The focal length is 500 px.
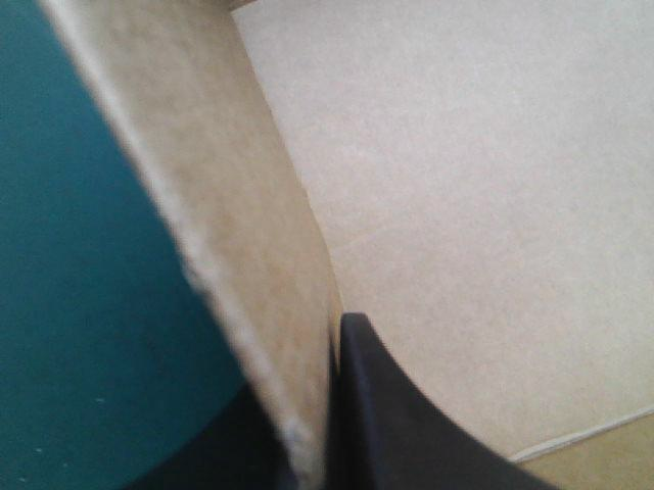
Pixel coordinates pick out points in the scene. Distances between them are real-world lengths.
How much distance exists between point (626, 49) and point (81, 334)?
207 mm

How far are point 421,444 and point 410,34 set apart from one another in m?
0.135

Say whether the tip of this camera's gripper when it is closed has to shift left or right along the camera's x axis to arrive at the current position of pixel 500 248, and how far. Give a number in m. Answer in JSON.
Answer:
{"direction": "right", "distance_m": 0.059}

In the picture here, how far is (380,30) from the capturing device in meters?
0.166

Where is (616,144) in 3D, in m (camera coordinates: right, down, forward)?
(0.097, -0.025, 0.169)

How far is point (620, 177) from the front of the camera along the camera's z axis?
17.1 cm

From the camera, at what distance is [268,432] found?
0.235 feet

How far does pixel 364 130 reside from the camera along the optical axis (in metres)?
0.170

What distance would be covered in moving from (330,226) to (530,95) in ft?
0.259

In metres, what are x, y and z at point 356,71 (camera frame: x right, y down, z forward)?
(0.011, -0.049, 0.168)

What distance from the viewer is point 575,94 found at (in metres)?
0.167

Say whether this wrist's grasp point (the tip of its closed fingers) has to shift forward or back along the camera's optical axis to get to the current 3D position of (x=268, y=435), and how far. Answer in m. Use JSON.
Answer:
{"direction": "back", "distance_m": 0.049}

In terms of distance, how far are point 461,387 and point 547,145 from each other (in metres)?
0.089

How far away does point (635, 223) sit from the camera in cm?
17.3

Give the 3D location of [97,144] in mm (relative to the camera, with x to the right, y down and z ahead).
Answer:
(-76, -25, 171)

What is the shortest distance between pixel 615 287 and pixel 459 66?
3.66 inches

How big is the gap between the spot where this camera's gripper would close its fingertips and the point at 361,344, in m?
0.023

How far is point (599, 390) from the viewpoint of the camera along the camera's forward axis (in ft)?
0.591

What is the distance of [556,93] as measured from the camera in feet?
0.550

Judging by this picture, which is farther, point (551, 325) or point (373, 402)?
point (551, 325)

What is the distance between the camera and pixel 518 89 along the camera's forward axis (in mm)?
168

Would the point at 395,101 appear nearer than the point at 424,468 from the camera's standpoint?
No

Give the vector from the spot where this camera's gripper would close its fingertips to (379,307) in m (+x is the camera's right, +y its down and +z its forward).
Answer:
(0.018, -0.001, 0.057)

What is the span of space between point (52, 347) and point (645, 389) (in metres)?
0.210

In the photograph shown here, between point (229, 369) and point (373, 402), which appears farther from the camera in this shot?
point (229, 369)
